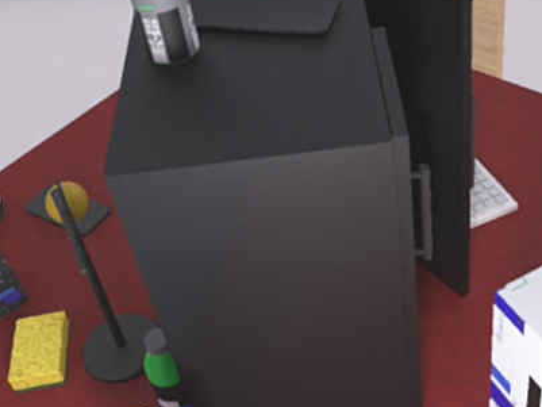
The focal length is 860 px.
1. What distance separates the bottle @ x=166, y=380 from the camera in mm? A rough figure will do. Format: JSON
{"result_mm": 1029}
2. which of the sponge @ x=39, y=352 and point x=485, y=144 does the camera see from farther away
Format: JSON
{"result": "point x=485, y=144"}
3. whats closer to the camera point x=157, y=350 or point x=495, y=185
Format: JSON
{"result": "point x=157, y=350"}
4. the depth at point x=435, y=87 in mm? A rough figure will do. Format: JSON
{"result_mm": 963}
5. How far off is point x=114, y=360 from whoever took this picture in mm? A rough figure will do. Format: JSON
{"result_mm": 1171}
6. Work out how far point x=220, y=98 is from the camera's viewpoint. In mm, please. A rough figure will do. Format: JSON
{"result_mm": 782}
7. depth of point x=202, y=311
In mm, please. A rough figure will do. Format: JSON
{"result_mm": 849}
